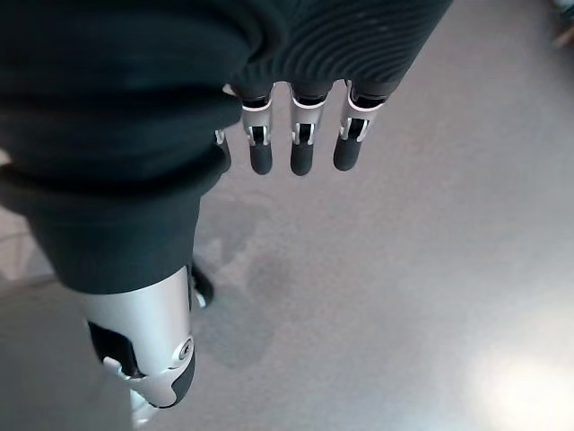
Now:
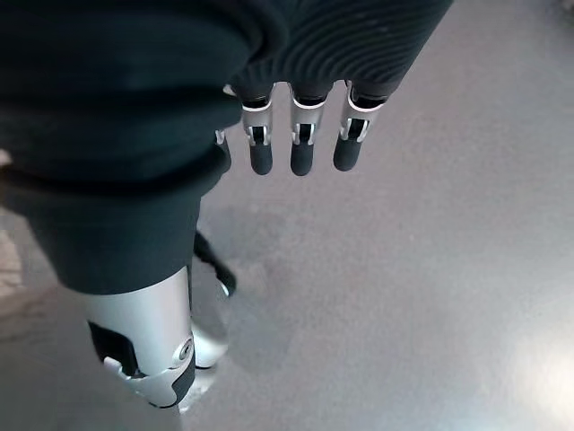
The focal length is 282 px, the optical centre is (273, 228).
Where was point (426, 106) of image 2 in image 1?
[420, 120]
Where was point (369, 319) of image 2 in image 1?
[347, 323]
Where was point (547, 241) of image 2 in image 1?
[517, 260]
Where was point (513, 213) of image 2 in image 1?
[489, 231]
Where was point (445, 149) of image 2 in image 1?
[433, 164]
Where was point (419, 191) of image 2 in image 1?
[405, 203]
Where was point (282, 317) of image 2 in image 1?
[264, 318]
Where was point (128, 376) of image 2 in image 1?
on the gripper
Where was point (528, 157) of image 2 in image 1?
[509, 178]
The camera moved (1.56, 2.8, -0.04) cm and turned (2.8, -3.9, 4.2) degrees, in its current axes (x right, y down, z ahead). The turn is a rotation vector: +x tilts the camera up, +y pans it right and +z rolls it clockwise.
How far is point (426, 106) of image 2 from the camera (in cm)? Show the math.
Match in image 1: (420, 120)
Lens distortion: small
Corrected for the turn = (420, 120) rotated by (-2.8, 3.9, -4.2) degrees = (434, 120)
Disparity in y = 120 - 106 = 14 px
Pixels from centre = 120 - 228 = -108 px
Depth = (focal length × move down - pixels from centre × move ahead) / disparity = (282 × 2.8 - (-108) × (-0.04)) / 14 = (789.6 - 4.32) / 14 = 785.28 / 14 = 56.1 cm
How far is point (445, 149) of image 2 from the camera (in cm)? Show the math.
Match in image 1: (433, 164)
Lens distortion: small
Corrected for the turn = (433, 164) rotated by (-2.8, 3.9, -4.2) degrees = (453, 163)
Disparity in y = 163 - 149 = 14 px
Pixels from centre = 163 - 228 = -65 px
Depth = (focal length × move down - pixels from centre × move ahead) / disparity = (282 × 2.8 - (-65) × (-0.04)) / 14 = (789.6 - 2.6) / 14 = 787 / 14 = 56.2 cm
